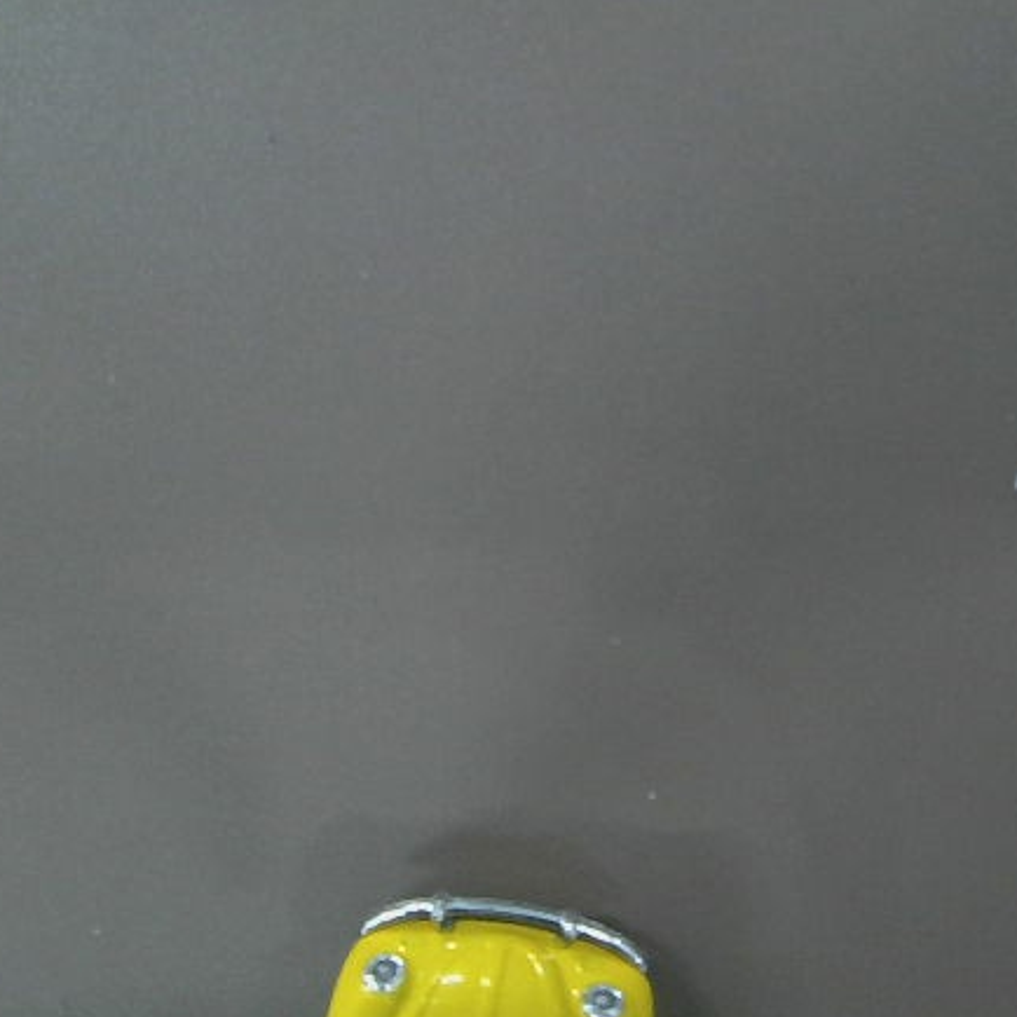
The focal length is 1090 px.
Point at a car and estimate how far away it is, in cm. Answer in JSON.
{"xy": [467, 994], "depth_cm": 15.4}
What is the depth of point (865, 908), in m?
0.17
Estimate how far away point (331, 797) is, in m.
0.17
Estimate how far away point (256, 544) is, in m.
0.17
